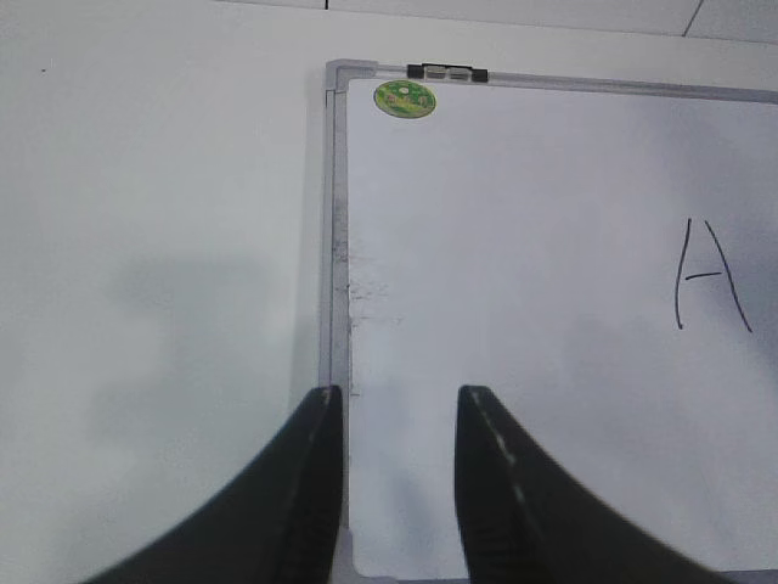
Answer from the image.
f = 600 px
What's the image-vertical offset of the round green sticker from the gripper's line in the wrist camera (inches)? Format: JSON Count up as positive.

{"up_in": 1.3}

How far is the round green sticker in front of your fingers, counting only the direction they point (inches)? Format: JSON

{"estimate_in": 16.1}

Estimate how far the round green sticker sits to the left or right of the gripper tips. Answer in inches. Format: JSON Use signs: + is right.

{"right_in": 0.3}

